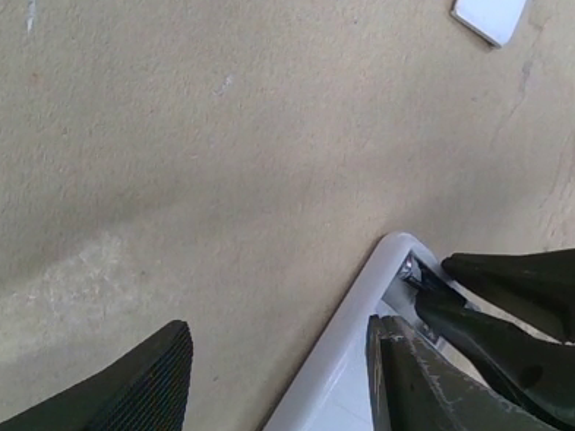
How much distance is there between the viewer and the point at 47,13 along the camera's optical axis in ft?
0.51

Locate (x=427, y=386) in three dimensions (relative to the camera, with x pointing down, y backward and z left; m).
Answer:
(0.027, -0.098, -0.022)

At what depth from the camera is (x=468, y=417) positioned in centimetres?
8.6

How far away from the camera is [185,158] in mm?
187

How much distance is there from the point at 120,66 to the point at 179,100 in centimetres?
1.9

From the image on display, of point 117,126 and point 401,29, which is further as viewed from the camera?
point 401,29

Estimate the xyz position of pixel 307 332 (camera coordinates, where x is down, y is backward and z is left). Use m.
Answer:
(0.043, -0.231, -0.008)

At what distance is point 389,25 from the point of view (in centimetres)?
22.1

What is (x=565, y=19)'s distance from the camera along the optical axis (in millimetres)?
280

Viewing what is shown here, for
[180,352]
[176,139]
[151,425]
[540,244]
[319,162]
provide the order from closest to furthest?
[151,425], [180,352], [176,139], [319,162], [540,244]

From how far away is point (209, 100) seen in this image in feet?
0.61

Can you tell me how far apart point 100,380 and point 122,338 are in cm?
8.7

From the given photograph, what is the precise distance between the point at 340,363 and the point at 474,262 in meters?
0.06

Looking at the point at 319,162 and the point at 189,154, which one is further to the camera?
the point at 319,162

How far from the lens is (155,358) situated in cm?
11.2

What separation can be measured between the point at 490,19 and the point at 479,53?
0.01 metres

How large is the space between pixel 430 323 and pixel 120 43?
144 millimetres

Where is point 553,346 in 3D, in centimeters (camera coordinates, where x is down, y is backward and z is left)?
(3.6, -16.8, -7.3)

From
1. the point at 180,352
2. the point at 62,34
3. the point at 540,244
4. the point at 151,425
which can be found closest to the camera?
the point at 151,425

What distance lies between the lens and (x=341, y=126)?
218 millimetres

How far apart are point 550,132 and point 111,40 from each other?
214 mm

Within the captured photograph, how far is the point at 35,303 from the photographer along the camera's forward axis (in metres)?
0.17

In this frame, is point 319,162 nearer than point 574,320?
No
